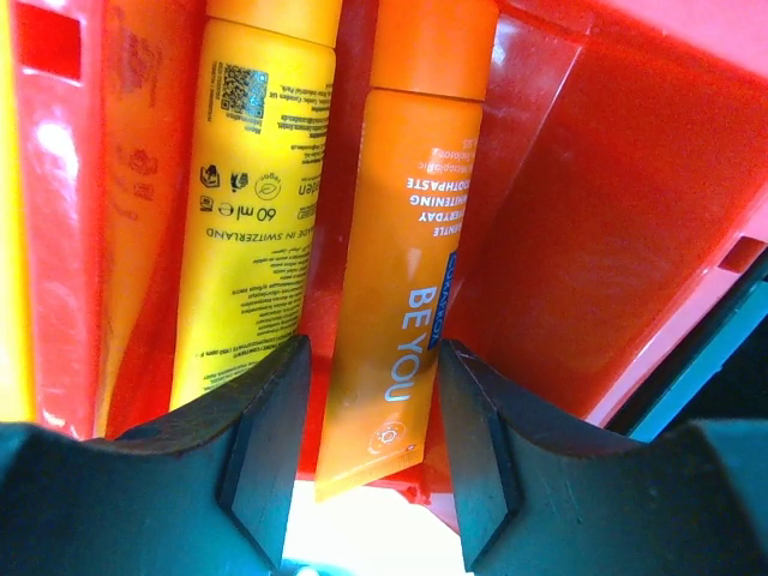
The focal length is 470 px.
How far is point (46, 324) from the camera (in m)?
0.076
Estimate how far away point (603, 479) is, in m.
0.045
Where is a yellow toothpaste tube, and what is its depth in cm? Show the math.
Pixel: (252, 217)
Endpoints: (189, 198), (314, 211)
Size in pixels = sqrt((314 - 189)**2 + (211 - 198)**2) = 126 px
Real size ~ 3.0 cm
Distance = focal length * real size / size in pixels = 470 * 3.0 / 126 = 11.2 cm
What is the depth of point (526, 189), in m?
0.147
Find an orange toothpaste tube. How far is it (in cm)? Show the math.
Pixel: (409, 240)
Endpoints: (348, 243), (453, 257)
Size in pixels = sqrt((453 - 348)**2 + (257 - 243)**2) = 106 px
Real size ~ 2.9 cm
Distance = focal length * real size / size in pixels = 470 * 2.9 / 106 = 12.9 cm
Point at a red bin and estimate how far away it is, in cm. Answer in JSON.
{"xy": [577, 217], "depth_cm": 12.2}
